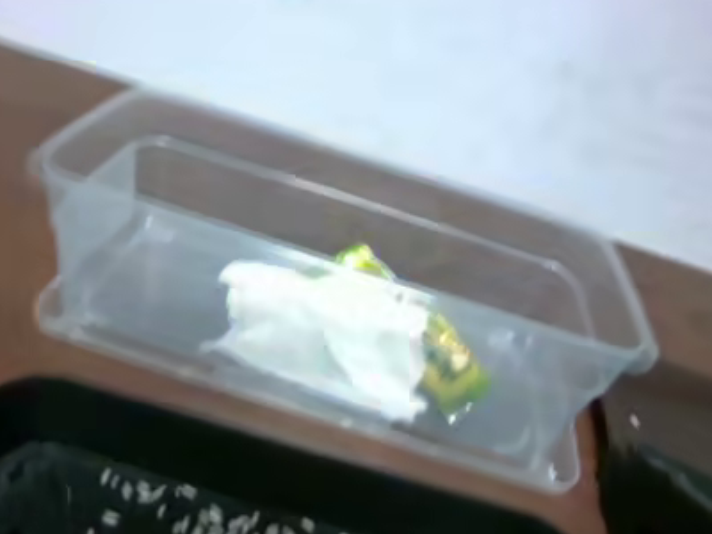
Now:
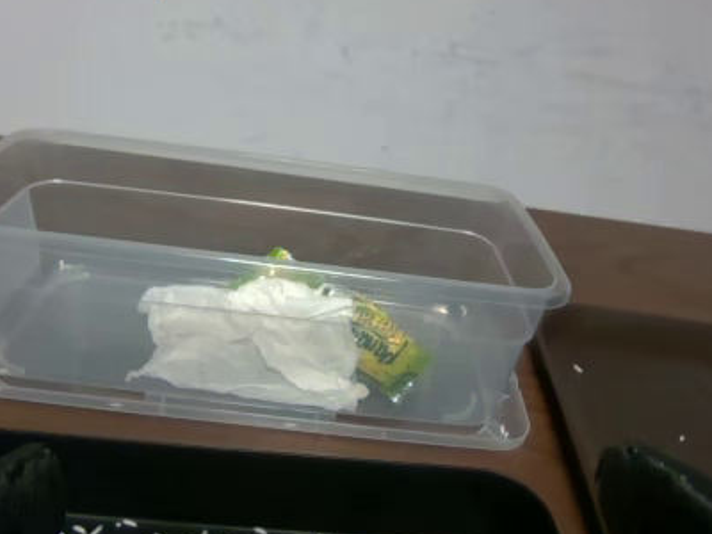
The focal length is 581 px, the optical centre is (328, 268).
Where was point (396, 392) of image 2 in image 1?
[452, 412]
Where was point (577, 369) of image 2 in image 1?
[634, 421]
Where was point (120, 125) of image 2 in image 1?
[217, 83]
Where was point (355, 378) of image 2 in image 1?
[416, 392]
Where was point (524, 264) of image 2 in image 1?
[608, 314]
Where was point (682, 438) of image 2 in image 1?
out of view
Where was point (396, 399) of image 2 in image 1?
[451, 420]
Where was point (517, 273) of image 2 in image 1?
[599, 323]
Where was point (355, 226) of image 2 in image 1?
[439, 236]
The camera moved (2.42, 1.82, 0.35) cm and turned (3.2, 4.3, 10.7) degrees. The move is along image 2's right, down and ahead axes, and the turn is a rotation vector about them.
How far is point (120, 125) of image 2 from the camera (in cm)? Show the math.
In image 1: (217, 83)
Lens distortion: small
With the camera's turn undone = (217, 83) rotated by (-3.2, -4.3, -10.7) degrees = (144, 143)
Shift in x = 144 - 120 = 24 px
Pixels from centre = 144 - 328 = -184 px
Depth = (focal length * move right - pixels from centre * move ahead) / shift = (581 * 2.42 - (-184) * 0.35) / 24 = (1406.02 - (-64.4)) / 24 = 1470.42 / 24 = 61.3 cm
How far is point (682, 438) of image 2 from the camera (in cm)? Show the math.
In image 1: out of view, so can't triangulate
Depth: about 34.4 cm
